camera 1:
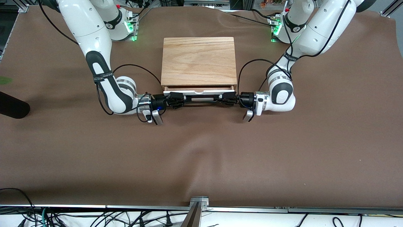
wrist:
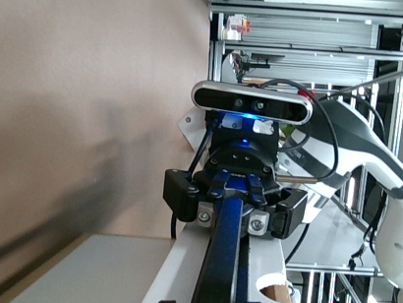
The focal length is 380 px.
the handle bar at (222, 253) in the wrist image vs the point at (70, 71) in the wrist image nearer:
The handle bar at (222, 253) in the wrist image.
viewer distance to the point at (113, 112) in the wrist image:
0.486 m.
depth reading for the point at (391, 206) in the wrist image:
0.526 m.
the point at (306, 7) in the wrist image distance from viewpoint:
1.310 m.
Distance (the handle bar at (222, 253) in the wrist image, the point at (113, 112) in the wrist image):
0.355 m.
